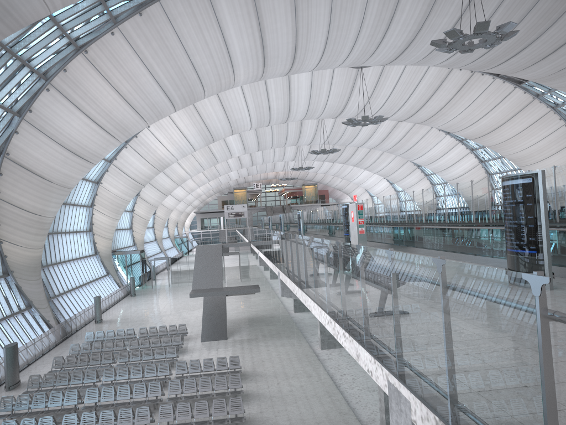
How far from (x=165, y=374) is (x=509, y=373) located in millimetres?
19094

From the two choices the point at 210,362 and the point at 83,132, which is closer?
the point at 210,362

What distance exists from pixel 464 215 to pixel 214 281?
15.4m

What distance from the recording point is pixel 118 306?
135 ft

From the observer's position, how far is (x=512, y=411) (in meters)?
2.35

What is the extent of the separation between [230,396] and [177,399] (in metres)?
2.05

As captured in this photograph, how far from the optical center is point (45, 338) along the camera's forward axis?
26864 mm

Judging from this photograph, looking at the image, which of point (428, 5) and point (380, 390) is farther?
point (428, 5)

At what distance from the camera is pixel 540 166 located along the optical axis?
52.1 m

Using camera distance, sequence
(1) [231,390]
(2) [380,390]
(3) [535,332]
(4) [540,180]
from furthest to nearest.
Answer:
(1) [231,390] > (2) [380,390] > (4) [540,180] > (3) [535,332]

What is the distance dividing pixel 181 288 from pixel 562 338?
4760cm

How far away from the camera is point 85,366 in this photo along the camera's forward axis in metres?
22.4

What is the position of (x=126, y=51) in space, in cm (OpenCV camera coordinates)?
(-795, -817, 2494)

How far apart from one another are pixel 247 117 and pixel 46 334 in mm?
27260

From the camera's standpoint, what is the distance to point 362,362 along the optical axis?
520 centimetres

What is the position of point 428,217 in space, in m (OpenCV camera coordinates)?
(5.54, 0.18, 18.63)

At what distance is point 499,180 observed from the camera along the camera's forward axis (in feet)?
44.7

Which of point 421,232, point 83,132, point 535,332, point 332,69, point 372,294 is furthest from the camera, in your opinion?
point 332,69

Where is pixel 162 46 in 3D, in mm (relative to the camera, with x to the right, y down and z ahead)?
(-6305, -8642, 25588)

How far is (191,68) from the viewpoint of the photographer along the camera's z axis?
27.8 meters

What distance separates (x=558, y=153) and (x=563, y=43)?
873 inches

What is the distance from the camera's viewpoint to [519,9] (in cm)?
2832
